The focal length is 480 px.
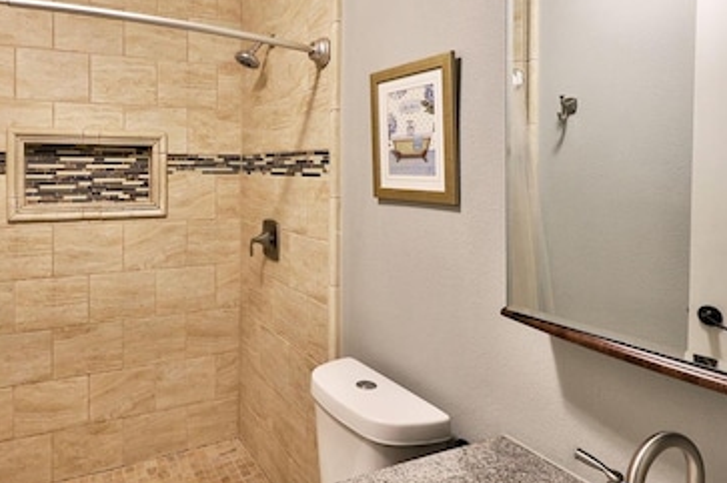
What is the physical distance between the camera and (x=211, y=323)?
7.70ft

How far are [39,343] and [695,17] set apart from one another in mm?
2307

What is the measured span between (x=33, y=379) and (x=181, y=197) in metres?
0.99

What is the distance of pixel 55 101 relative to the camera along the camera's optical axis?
70.3 inches

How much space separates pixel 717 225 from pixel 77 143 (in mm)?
2090

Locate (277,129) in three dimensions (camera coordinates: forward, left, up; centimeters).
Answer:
(198, 38, 48)

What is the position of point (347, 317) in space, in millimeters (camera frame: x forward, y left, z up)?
(1700, 76, -242)

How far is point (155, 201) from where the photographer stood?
6.95ft

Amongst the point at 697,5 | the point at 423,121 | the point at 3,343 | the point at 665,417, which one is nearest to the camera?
the point at 697,5

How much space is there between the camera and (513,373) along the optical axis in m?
1.17

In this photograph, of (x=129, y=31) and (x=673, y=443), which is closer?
(x=673, y=443)

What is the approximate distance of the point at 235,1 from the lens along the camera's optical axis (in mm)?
2199

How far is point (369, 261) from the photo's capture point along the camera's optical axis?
1.57 meters

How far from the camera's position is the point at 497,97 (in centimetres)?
112

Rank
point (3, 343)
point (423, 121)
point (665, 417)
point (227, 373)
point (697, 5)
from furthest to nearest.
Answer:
point (227, 373), point (3, 343), point (423, 121), point (665, 417), point (697, 5)

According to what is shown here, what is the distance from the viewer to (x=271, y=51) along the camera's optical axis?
1970 millimetres

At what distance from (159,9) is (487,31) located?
161 centimetres

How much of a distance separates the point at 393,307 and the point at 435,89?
2.07ft

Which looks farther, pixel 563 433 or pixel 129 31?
pixel 129 31

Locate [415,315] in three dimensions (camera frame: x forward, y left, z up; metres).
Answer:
(1.41, -0.12, -0.19)

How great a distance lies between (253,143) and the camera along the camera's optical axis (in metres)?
2.19

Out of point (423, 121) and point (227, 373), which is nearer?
point (423, 121)

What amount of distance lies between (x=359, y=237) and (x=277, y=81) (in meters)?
0.81
